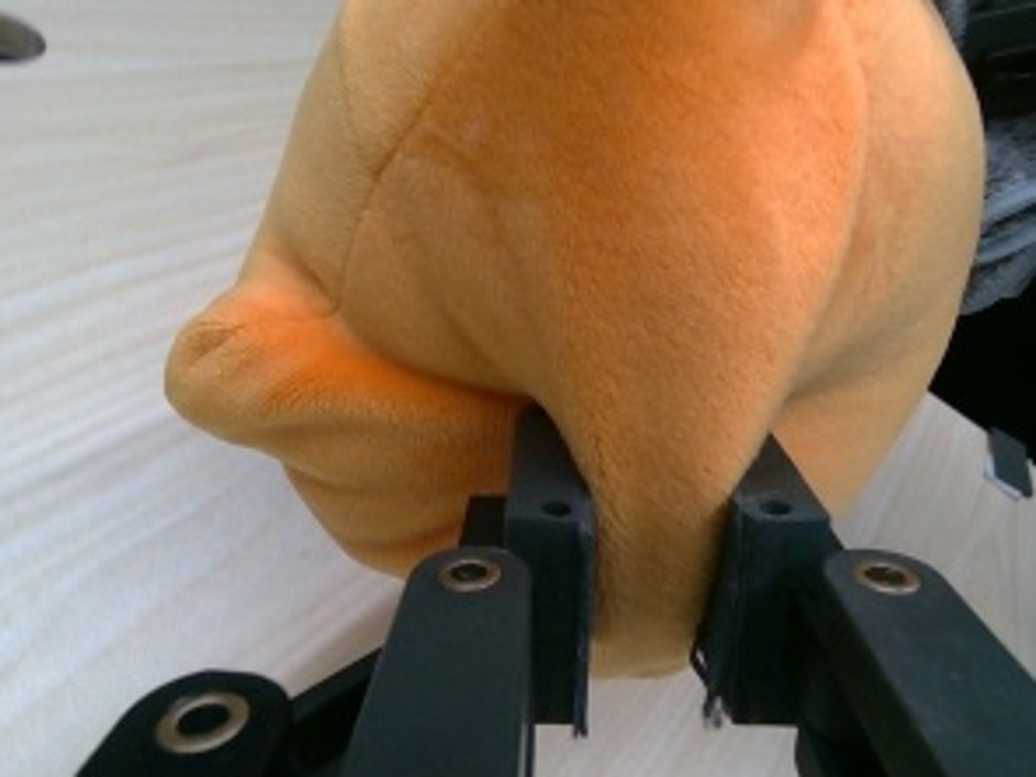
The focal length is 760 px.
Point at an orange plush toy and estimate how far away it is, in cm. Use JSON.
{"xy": [614, 278], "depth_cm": 8.0}
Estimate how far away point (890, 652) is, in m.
0.061
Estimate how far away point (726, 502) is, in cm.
8.6
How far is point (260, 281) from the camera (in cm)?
10.4
